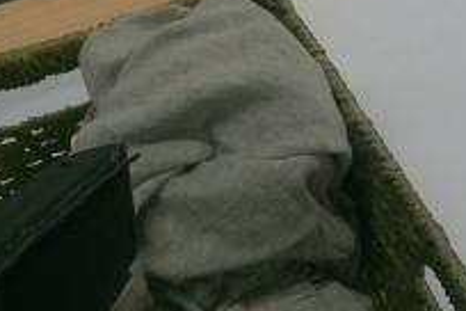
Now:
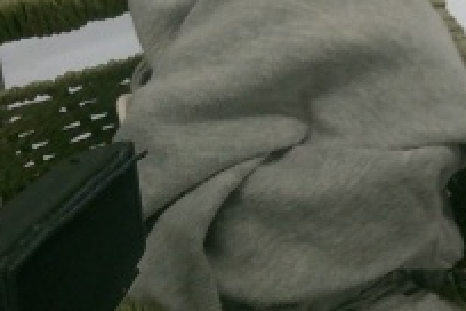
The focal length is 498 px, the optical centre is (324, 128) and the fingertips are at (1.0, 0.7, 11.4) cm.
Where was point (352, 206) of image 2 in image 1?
[241, 202]
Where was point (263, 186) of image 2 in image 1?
[175, 190]
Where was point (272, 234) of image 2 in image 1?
[185, 226]
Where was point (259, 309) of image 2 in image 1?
[176, 284]
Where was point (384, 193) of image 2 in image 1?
[265, 191]
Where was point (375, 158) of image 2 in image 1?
[256, 166]
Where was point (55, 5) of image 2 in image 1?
[19, 65]
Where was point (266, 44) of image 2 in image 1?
[173, 88]
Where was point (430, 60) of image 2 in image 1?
[294, 94]
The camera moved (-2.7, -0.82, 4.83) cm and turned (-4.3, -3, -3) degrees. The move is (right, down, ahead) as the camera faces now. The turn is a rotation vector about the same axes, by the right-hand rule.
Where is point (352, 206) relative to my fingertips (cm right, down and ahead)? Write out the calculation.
Same point in image 1: (241, 202)
Lens distortion: small
Without the rotation = (241, 202) rotated by (4.3, 3, 3) degrees = (265, 160)
Parallax in x = 265 - 352 = -87 px
Pixels from centre = 265 - 324 = -59 px
Depth = (focal length * move right - pixels from centre * move ahead) / parallax = (498 * (-2.7) - (-59) * 4.83) / (-87) = (-1344.6 - (-284.97)) / (-87) = -1059.63 / (-87) = 12.2 cm
Right of the camera = (x - centre x) * depth / focal length = (352 - 324) * 12.2 / 498 = 0.7 cm
Down from the camera = (y - centre y) * depth / focal length = (206 - 128) * 12.2 / 498 = 1.9 cm
Offset = (right, down, depth) - fingertips = (0.7, 1.9, 12.2) - (1.0, 0.7, 11.4) = (-0.3, 1.2, 0.8) cm
If I closed now, would that point be between the fingertips? maybe
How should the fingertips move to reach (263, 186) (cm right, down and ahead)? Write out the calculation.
Same point in image 1: (175, 190)
Lens distortion: small
Without the rotation = (175, 190) rotated by (4.3, 3, 3) degrees = (202, 145)
Parallax in x = 202 - 263 = -61 px
Pixels from centre = 202 - 324 = -122 px
Depth = (focal length * move right - pixels from centre * move ahead) / parallax = (498 * (-2.7) - (-122) * 4.83) / (-61) = (-1344.6 - (-589.26)) / (-61) = -755.34 / (-61) = 12.4 cm
Right of the camera = (x - centre x) * depth / focal length = (263 - 324) * 12.4 / 498 = -1.5 cm
Down from the camera = (y - centre y) * depth / focal length = (186 - 128) * 12.4 / 498 = 1.4 cm
Offset = (right, down, depth) - fingertips = (-1.5, 1.4, 12.4) - (1.0, 0.7, 11.4) = (-2.5, 0.7, 1.0) cm
If I closed now, would that point be between the fingertips? maybe
